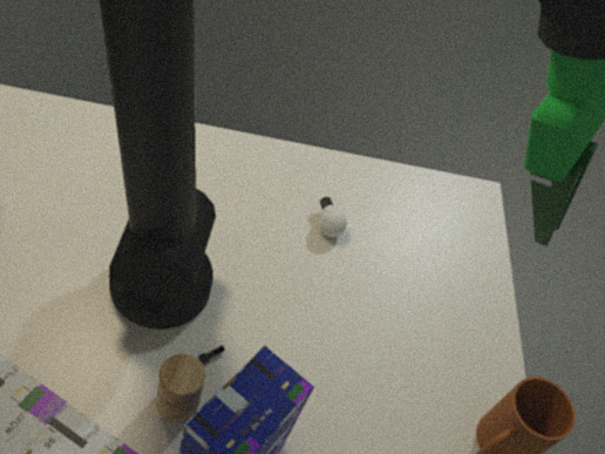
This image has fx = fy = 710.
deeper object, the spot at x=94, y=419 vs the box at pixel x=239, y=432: The spot at x=94, y=419
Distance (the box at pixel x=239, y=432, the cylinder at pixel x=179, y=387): 5 in
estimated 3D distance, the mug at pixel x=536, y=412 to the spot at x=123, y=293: 19 in
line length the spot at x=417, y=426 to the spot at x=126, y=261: 15 in
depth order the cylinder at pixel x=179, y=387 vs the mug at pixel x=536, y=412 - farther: The mug
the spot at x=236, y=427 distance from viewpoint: 24 in
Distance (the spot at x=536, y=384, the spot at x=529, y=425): 3 in
